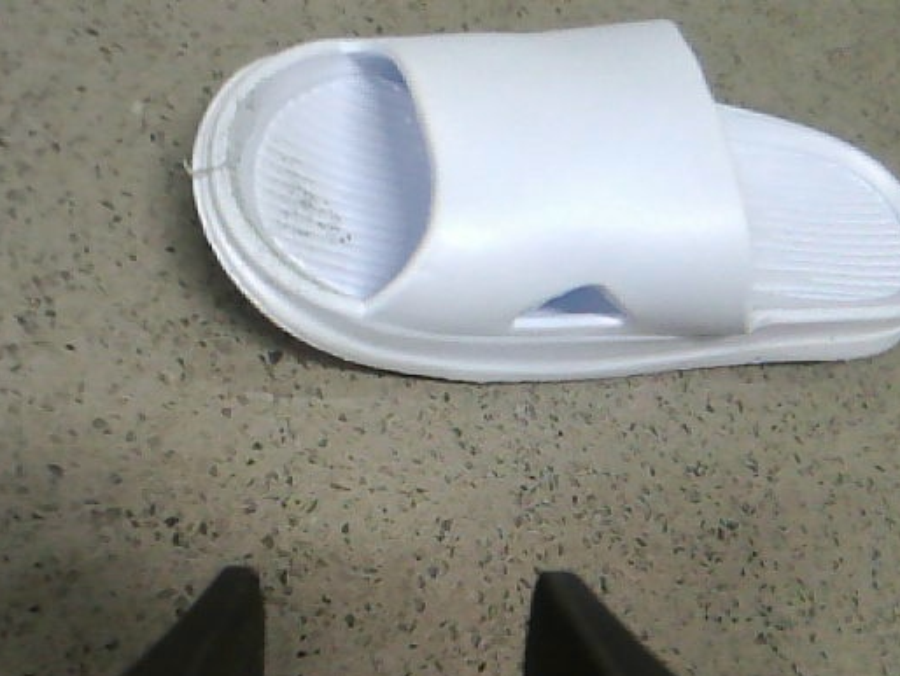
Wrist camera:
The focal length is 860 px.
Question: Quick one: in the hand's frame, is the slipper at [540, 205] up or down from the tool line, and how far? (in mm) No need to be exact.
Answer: Up by 41 millimetres

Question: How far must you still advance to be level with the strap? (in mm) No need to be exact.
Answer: 109 millimetres

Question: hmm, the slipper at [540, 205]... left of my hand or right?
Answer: Right

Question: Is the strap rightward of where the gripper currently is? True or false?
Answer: True

